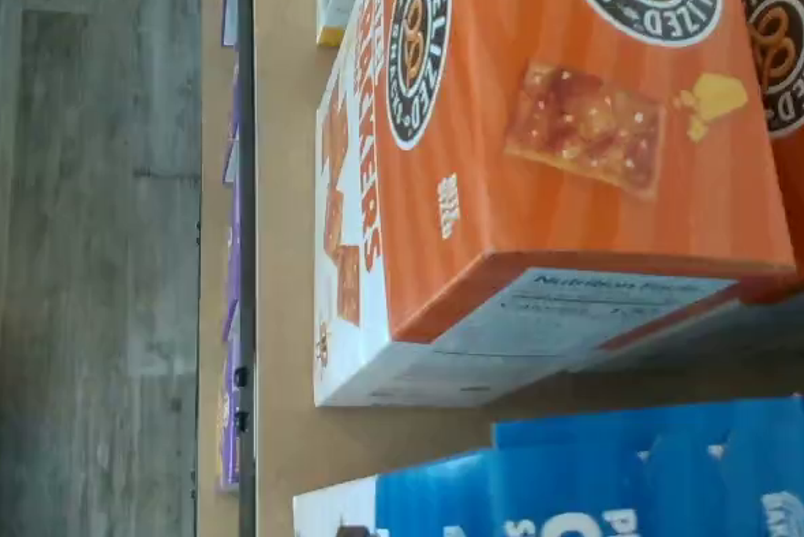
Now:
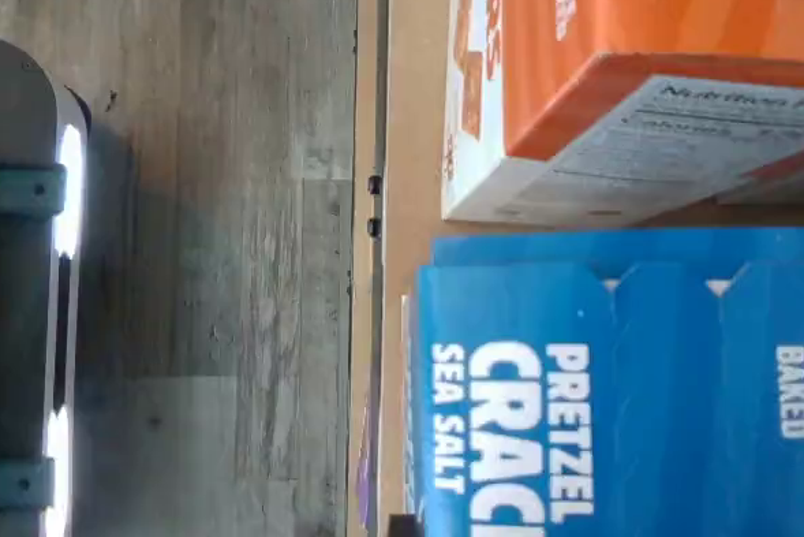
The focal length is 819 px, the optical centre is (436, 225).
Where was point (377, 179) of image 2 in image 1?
[244, 372]
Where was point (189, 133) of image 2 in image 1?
[14, 334]
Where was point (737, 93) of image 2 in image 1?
[596, 280]
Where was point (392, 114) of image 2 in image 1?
[262, 305]
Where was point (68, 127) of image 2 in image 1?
out of view
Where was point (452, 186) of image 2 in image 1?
[327, 372]
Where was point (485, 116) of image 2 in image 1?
[364, 304]
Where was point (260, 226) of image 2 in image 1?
[92, 430]
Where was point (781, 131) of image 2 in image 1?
[628, 309]
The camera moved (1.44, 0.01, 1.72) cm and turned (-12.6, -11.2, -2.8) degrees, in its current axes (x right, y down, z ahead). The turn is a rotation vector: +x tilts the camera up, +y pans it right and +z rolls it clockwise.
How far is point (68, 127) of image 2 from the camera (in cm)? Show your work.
Match in image 1: out of view, so can't triangulate
Depth ≈ 72.8 cm
